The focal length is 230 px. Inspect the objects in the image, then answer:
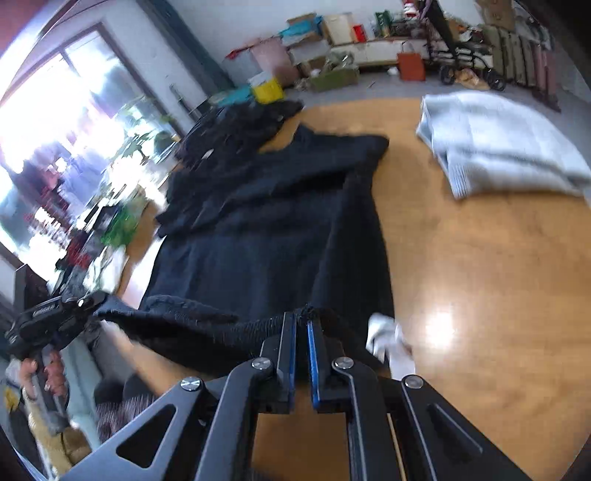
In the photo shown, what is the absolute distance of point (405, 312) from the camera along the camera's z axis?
0.17m

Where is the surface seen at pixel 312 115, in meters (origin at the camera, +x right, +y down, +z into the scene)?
(0.038, -0.326, 0.451)

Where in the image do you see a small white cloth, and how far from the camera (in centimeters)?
[388,340], 14.8 centimeters

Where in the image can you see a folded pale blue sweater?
(498,144)

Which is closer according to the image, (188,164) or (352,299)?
(352,299)

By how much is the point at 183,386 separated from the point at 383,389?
67mm

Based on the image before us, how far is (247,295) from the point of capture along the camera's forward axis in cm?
23.4

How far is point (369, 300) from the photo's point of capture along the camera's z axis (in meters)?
0.17

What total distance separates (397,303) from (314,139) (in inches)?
10.72

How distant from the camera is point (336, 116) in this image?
409 millimetres

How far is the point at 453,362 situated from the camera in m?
0.13

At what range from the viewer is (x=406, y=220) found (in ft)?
0.72

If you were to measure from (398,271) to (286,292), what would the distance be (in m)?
0.11

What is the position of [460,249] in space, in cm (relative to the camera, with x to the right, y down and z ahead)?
(15.7, -0.8, 17.7)

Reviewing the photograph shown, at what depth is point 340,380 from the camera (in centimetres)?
6.9

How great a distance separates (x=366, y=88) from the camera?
4.571ft

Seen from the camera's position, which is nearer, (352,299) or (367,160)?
(352,299)

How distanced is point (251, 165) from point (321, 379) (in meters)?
0.34
